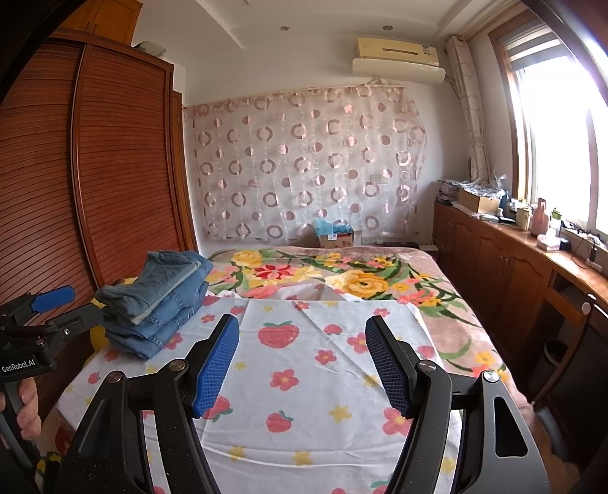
Between the point at (295, 455) and the sheet at pixel (304, 380), the distance is 12.7 centimetres.
The point at (333, 277) and the point at (427, 192) are 144.2 centimetres apart.
For the sheet at pixel (304, 380) versus the point at (257, 133), closer to the camera is the sheet at pixel (304, 380).
The camera sees the point at (434, 149) at a depth of 177.4 centimetres.
In camera coordinates, the point at (427, 192) has a depth of 194.3 centimetres.
Measured point to point, the point at (257, 133) and the point at (307, 422) are 219.8 centimetres apart.
The point at (170, 174) has a depth from the camera of 119.4 centimetres.
In terms of distance to the camera, between the point at (333, 277) and the point at (307, 422) the larger belongs to the point at (333, 277).
